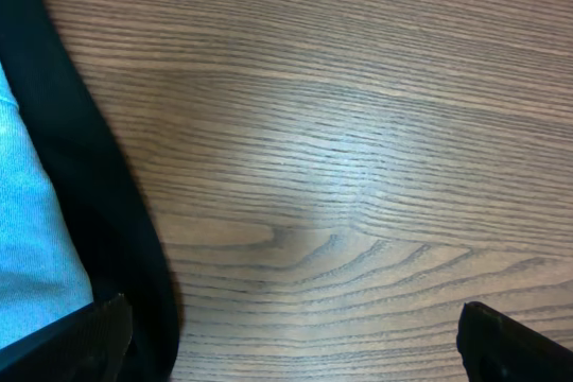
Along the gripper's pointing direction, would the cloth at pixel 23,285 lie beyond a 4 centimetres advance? yes
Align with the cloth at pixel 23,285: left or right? left
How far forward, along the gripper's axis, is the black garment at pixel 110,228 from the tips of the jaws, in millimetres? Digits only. 88
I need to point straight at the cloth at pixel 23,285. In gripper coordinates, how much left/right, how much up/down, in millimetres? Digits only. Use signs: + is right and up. -127, -38
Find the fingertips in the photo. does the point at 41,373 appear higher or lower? lower
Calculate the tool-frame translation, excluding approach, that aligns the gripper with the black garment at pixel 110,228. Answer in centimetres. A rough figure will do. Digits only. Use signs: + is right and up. -10, -3
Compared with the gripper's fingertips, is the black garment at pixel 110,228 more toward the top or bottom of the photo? top
